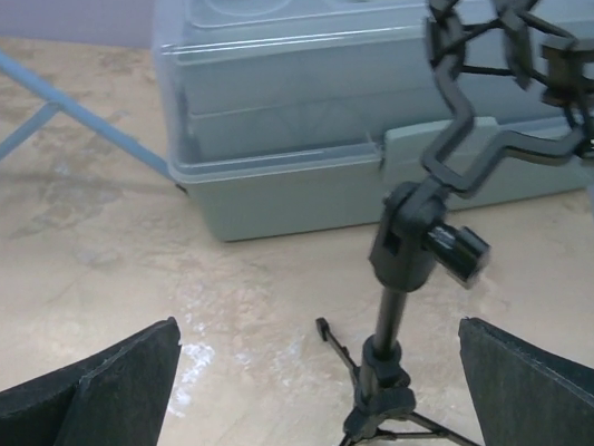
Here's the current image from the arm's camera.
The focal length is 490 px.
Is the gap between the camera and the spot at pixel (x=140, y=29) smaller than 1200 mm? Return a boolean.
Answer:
True
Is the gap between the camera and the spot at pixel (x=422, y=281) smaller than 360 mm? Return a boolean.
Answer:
True
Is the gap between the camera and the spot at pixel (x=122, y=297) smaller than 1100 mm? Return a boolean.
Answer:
True
